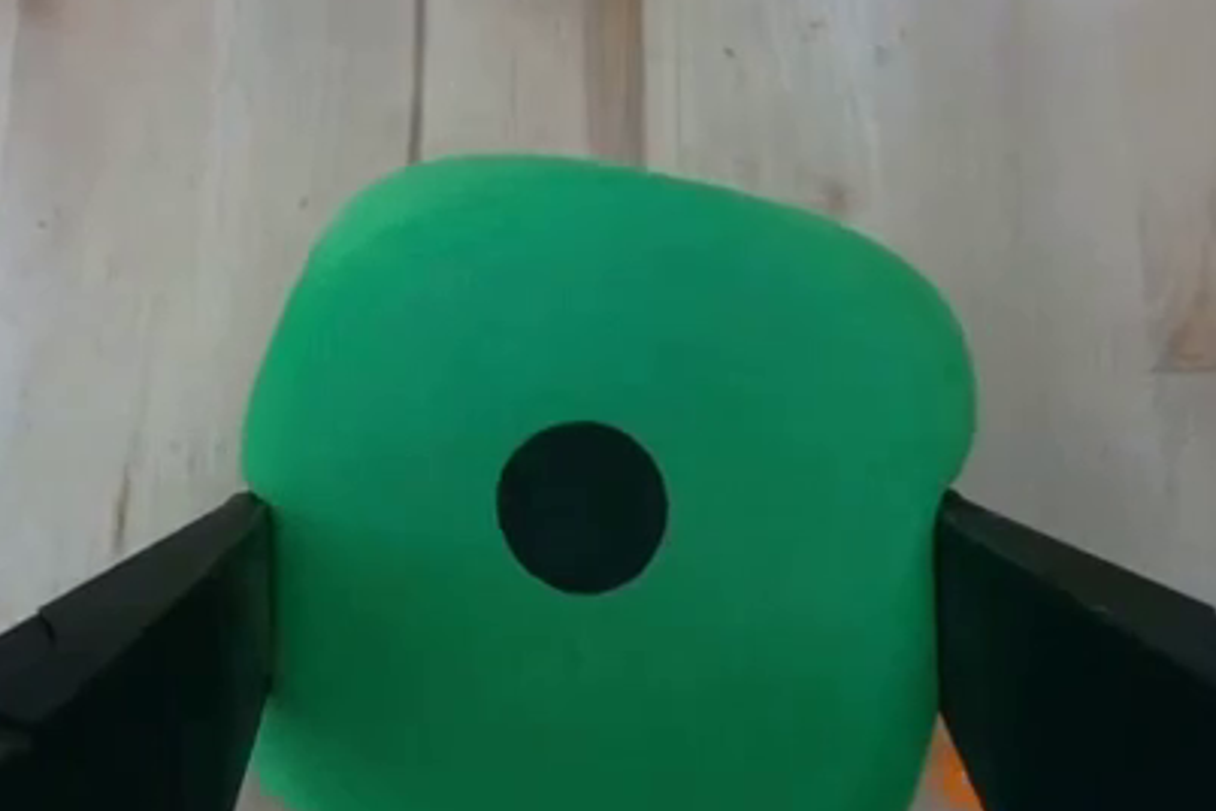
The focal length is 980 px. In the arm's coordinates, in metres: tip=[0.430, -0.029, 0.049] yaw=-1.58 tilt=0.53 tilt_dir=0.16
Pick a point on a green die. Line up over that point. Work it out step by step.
Green die: pixel (612, 515)
Spot straight below the gripper: (601, 527)
Offset right in the image: about 0.001 m
Offset up in the image: about 0.001 m
Image right, in the arm's axes = (cos(yaw), sin(yaw)) = (cos(-1.58), sin(-1.58)) = (-0.009, -1.000)
Image up, in the arm's axes = (-sin(yaw), cos(yaw)) = (1.000, -0.009)
Move = offset right * image right + offset up * image up = 0.001 * (-0.009, -1.000) + 0.001 * (1.000, -0.009) = (0.001, -0.001) m
Goal = tip + move = (0.430, -0.029) + (0.001, -0.001) = (0.431, -0.030) m
Length of the move = sqrt(0.001^2 + (-0.001)^2) = 0.001 m
Lined up before moving (within 0.02 m)? 0.001 < 0.02, so yes
